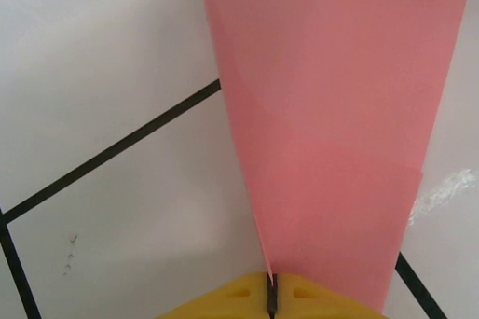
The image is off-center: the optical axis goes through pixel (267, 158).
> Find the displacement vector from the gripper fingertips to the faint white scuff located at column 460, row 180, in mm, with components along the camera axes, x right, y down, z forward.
[53, -28, 10]
